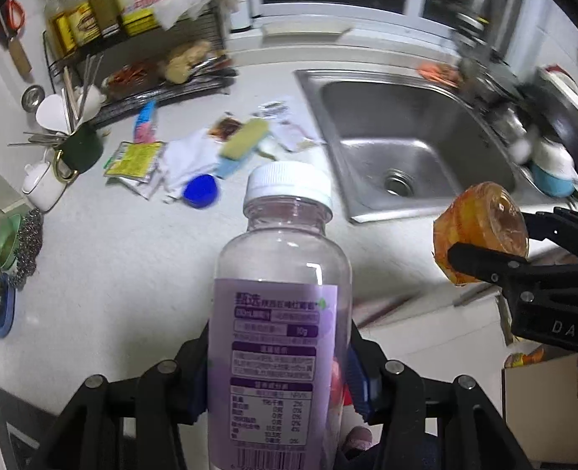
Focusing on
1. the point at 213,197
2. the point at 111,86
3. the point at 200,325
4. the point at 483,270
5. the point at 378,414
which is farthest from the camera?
the point at 111,86

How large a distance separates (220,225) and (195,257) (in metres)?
0.048

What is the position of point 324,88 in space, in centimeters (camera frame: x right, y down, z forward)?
(7.7, -30.9, 47.0)

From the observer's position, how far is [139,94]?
1.258 ft

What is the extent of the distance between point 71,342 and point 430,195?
753 millimetres

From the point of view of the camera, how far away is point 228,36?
1.446 ft

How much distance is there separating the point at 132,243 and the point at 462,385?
0.340 meters

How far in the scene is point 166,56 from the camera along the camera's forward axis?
0.393 m

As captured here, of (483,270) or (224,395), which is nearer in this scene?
(224,395)

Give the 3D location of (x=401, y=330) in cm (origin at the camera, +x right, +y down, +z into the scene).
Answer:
(45.5, 37.3, 89.6)

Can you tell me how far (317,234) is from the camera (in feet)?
0.296

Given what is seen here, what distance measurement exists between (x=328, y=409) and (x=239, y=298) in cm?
4.7

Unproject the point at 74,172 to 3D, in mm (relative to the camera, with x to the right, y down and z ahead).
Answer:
(-389, -122, 332)

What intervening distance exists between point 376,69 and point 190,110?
451 mm

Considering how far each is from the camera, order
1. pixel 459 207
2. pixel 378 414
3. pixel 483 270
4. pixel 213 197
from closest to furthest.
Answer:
pixel 378 414 < pixel 483 270 < pixel 459 207 < pixel 213 197

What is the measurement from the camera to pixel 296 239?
84 mm

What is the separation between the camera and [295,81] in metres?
0.455

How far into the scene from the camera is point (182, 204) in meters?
0.305

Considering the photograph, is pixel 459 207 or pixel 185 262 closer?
pixel 459 207

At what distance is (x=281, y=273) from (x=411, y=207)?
277mm

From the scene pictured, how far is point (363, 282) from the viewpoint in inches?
10.08

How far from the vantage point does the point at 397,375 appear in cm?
6.8

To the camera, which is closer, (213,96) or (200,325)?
(200,325)
